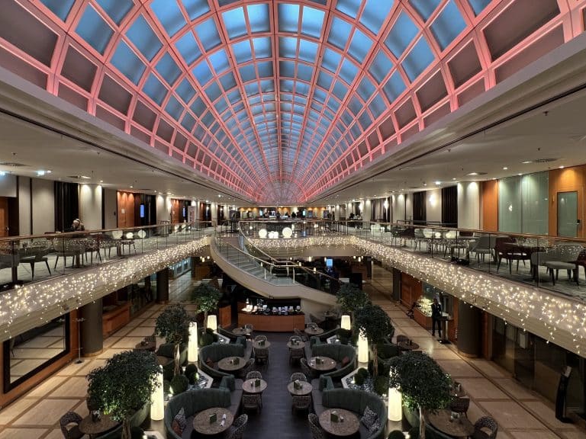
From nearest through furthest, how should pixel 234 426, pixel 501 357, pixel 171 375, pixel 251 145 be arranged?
pixel 234 426 → pixel 171 375 → pixel 501 357 → pixel 251 145

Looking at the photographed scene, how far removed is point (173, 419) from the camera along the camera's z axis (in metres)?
9.00

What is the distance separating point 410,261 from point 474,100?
28.9 feet

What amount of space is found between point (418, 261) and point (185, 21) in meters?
13.1

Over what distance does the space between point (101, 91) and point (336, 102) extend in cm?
1482

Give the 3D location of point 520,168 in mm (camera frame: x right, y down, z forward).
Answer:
(9598, -2180, 14669)

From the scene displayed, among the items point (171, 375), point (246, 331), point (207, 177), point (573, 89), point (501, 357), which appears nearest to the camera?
point (573, 89)

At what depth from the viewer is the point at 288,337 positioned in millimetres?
18599

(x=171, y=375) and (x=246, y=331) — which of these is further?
(x=246, y=331)

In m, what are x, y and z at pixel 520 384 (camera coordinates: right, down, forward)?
(8.16, 5.93, 12.47)

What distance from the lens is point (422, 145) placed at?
1089 centimetres

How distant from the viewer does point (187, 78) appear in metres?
16.3

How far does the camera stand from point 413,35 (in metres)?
11.6

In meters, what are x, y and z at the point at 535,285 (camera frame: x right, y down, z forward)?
(5.32, 1.45, 7.66)

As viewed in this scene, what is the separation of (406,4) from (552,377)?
12.8 meters

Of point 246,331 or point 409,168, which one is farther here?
point 246,331

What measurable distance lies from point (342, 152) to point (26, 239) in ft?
80.7

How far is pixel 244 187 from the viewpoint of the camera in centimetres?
5385

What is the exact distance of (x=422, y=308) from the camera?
1942cm

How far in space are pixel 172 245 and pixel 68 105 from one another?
37.4 feet

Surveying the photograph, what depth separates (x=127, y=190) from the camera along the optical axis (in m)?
25.1

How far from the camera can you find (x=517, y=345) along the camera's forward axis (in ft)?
42.8
